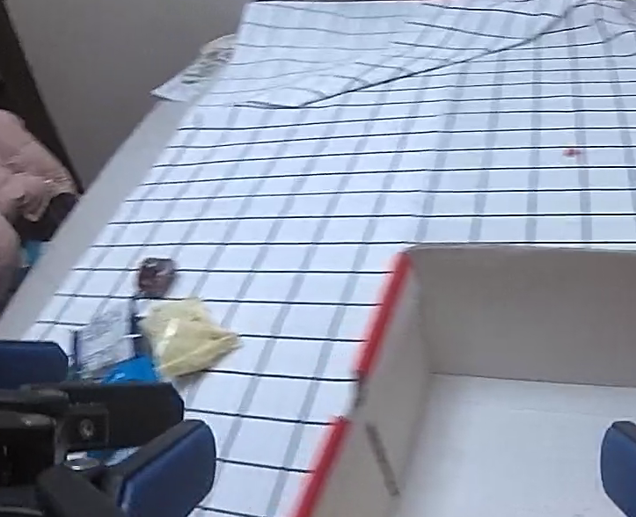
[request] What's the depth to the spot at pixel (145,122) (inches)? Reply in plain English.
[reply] I'd say 37.0 inches.
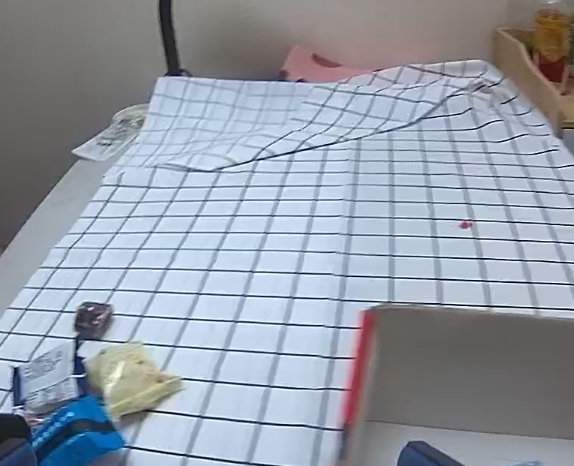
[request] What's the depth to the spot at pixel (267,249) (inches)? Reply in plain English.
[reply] I'd say 24.5 inches.
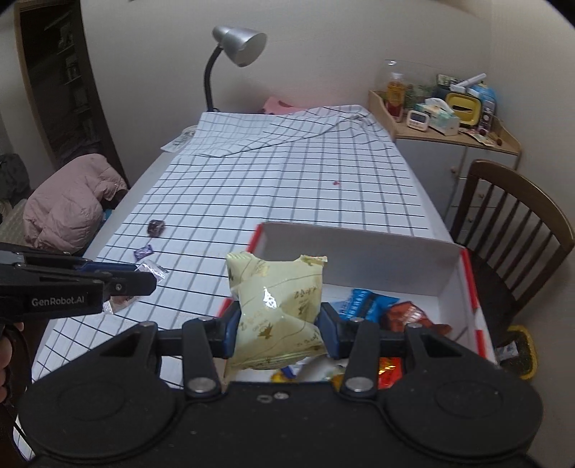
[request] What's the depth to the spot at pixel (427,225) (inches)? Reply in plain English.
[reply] I'd say 19.3 inches.
